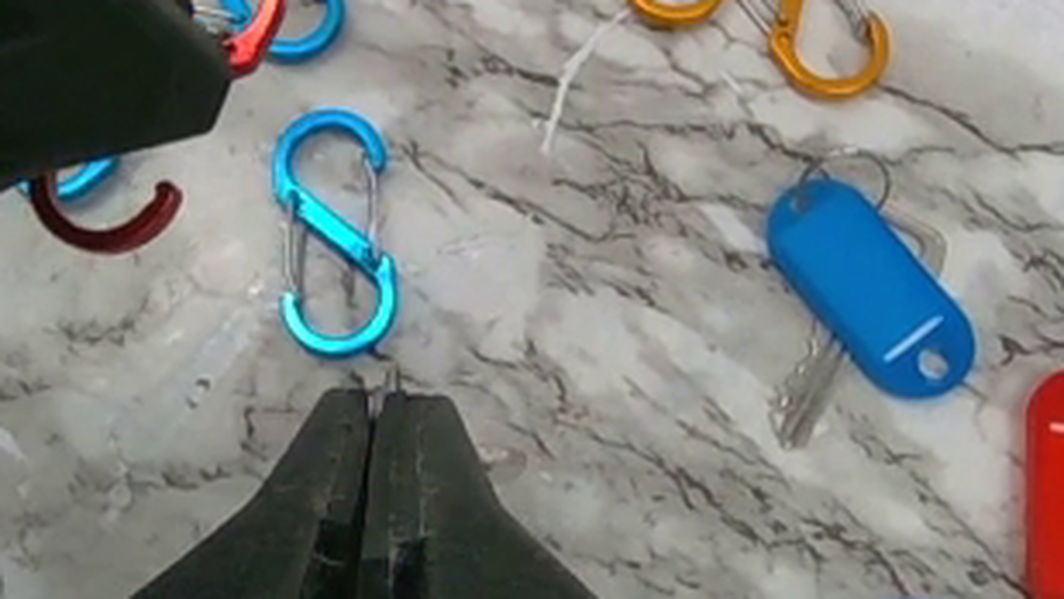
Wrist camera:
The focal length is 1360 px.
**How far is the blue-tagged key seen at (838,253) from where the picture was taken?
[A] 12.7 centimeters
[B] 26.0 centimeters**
B

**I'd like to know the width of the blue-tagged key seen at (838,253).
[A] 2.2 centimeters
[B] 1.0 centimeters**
A

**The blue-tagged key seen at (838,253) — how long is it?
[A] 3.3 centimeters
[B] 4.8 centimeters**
B

